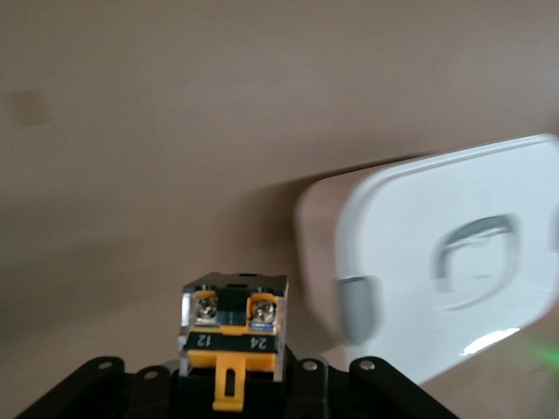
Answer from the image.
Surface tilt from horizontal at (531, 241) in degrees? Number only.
2
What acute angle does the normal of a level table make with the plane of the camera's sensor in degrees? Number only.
64
